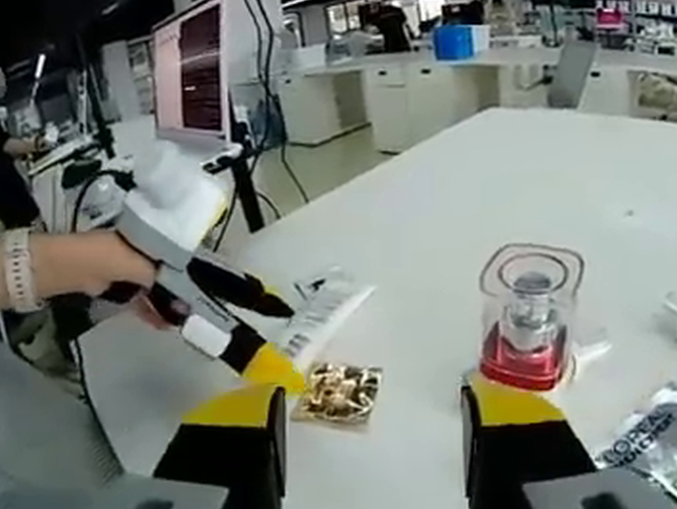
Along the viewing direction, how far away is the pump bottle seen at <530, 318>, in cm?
I'd say 13.9 centimetres.
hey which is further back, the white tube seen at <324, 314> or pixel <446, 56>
Probably pixel <446, 56>.
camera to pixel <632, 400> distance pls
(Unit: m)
Maybe 0.226 metres.
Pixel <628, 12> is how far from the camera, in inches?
121.3 inches from the camera.
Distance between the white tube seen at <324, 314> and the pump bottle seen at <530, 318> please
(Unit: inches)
Best guess: 9.9 inches.
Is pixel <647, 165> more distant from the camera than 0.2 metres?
Yes
